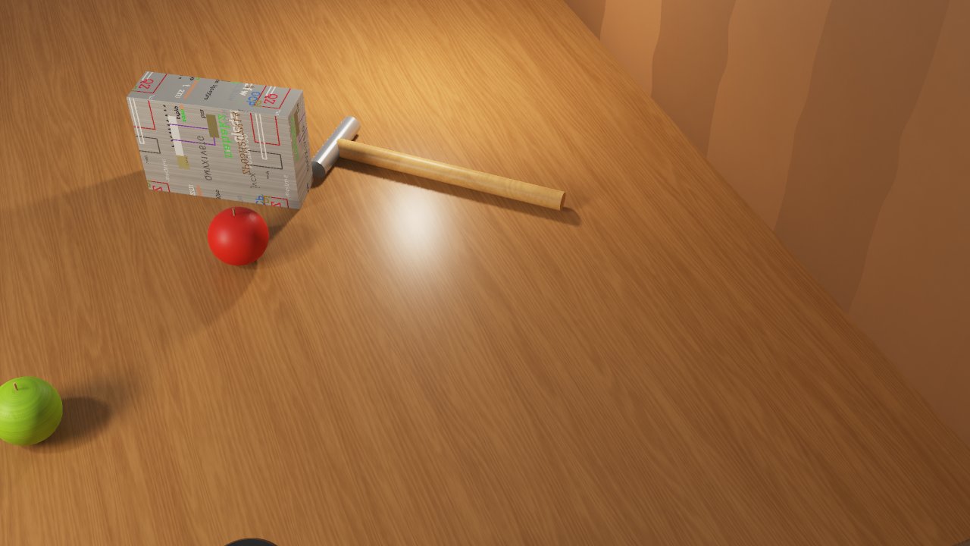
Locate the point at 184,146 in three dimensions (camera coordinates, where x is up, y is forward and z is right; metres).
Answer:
(0.159, 1.414, -0.380)

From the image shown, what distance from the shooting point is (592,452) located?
46.03 inches

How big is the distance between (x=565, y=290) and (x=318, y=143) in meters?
0.437

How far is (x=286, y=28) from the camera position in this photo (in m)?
1.777

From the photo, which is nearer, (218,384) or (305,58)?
(218,384)

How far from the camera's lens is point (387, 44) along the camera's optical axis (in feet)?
5.729

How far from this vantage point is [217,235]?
132.9 cm

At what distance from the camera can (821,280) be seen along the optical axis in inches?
53.39

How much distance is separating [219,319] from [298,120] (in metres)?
0.270

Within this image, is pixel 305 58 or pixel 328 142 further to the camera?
pixel 305 58

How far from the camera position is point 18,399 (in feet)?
3.702

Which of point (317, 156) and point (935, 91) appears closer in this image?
point (935, 91)

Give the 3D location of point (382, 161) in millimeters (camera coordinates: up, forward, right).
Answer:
(149, 1500, -138)

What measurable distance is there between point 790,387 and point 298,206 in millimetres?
652

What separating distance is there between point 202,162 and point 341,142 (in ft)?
0.628

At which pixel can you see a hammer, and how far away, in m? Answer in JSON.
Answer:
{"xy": [427, 168], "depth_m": 1.483}

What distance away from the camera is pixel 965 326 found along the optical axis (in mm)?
1137

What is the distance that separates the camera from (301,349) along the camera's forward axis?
1.270 metres
